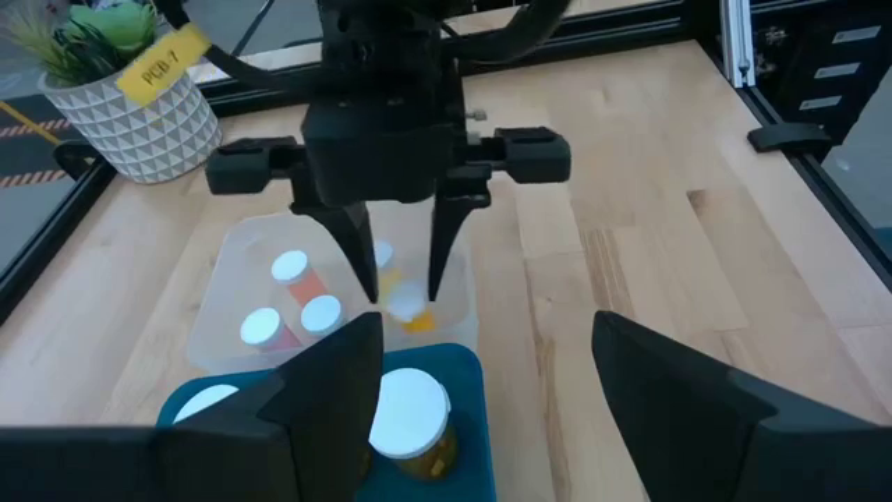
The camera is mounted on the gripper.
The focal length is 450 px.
- the white cap at (x=413, y=398) forward separation from the fingertips along the gripper's axis (centimetres): 9.5
- the white cap at (x=413, y=398) left/right of gripper: left
